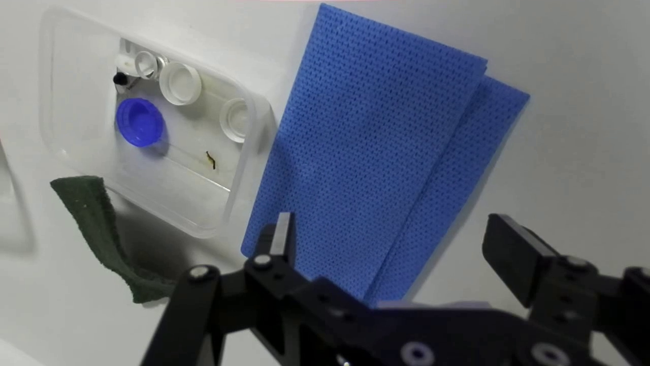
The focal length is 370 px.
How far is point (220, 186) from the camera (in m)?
0.31
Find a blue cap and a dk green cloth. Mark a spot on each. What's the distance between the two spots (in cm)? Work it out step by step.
Blue cap: pixel (139, 122), depth ≈ 31.0 cm
Dk green cloth: pixel (102, 229), depth ≈ 28.1 cm
Difference in the image plane ≈ 8.7 cm
Depth difference = 31.0 - 28.1 = 2.9 cm
Straight-line distance = √(difference in the image plane² + depth difference²) = √(8.7² + 2.9²) = 9.2 cm
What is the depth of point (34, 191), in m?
0.40
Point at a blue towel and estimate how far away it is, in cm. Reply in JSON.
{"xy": [365, 153], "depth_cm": 25.0}
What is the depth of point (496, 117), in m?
0.22
